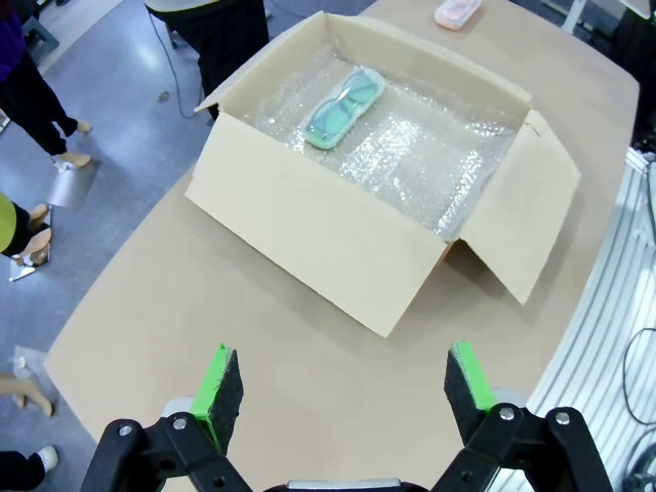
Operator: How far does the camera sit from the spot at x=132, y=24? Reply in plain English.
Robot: From where the picture was taken, the spot at x=132, y=24 is about 216.2 centimetres away.
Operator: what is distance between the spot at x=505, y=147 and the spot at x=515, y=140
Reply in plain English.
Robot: Measured in 3D, the distance from the spot at x=505, y=147 to the spot at x=515, y=140 is 6.5 centimetres.
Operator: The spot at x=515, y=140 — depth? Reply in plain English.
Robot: The photo places the spot at x=515, y=140 at a depth of 41.8 centimetres.
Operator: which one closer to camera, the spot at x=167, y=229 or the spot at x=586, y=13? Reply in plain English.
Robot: Of the two, the spot at x=167, y=229 and the spot at x=586, y=13, the one nearest the camera is the spot at x=167, y=229.
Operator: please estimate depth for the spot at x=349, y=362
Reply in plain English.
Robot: The camera sees the spot at x=349, y=362 at a depth of 43.9 centimetres.
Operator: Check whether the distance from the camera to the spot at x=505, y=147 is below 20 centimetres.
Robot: No.
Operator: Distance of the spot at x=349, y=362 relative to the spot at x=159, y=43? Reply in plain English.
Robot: distance from the spot at x=159, y=43 to the spot at x=349, y=362 is roughly 245.7 centimetres
